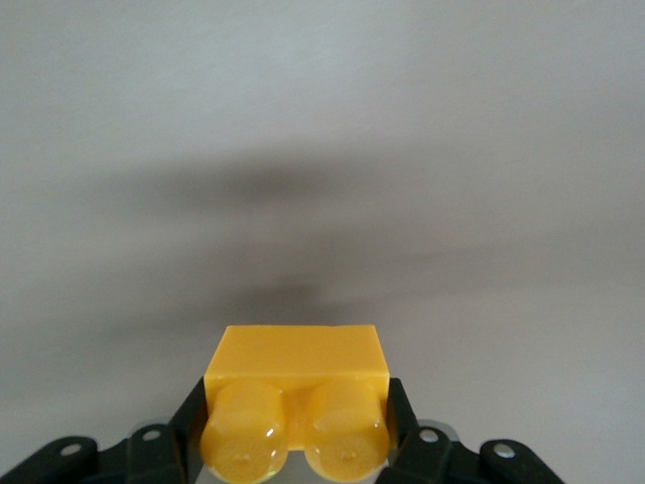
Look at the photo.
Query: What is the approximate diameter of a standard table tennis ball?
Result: A standard table tennis ball is approximately 40 millimetres in diameter.
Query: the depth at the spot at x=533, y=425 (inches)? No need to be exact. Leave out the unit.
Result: 13
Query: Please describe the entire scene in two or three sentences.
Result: A glossy yellow toy brick with two rounded studs facing the camera sits between two black gripper fingers at the bottom of the view. Behind it is a plain, pale grey surface with soft, blurred shadows.
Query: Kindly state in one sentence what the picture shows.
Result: The picture shows a yellow toy brick between the black fingers of a gripper, against a plain grey background.
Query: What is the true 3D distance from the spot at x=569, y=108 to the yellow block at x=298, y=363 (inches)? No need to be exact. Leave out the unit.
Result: 9
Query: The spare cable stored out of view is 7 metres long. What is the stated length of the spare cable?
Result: 7 metres
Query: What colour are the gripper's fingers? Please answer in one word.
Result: Black
